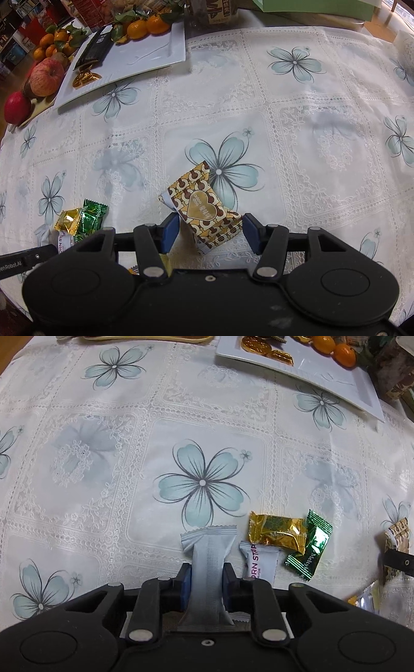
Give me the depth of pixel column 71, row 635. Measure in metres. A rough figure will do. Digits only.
0.05

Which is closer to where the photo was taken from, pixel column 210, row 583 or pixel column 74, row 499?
pixel column 210, row 583

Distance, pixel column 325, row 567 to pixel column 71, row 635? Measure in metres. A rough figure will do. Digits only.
0.21

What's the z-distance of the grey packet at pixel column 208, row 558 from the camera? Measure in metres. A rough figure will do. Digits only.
0.15

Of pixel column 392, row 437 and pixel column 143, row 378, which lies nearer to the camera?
pixel column 143, row 378

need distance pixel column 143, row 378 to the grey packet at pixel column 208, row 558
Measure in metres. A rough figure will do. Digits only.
0.20

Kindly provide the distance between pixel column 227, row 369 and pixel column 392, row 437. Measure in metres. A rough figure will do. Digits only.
0.27

